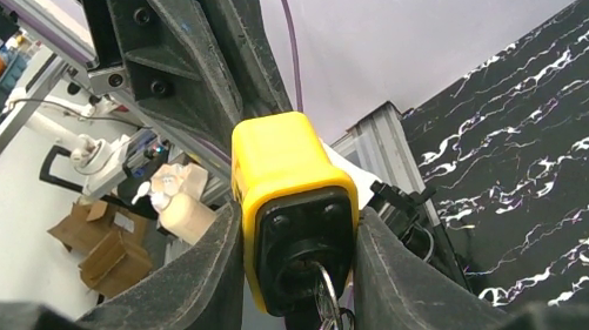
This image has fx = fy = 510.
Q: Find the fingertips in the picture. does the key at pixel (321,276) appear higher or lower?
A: Lower.
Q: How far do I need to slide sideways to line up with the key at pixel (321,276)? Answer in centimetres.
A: Right 1.1cm.
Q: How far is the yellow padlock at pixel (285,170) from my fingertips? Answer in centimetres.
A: 2.9cm.
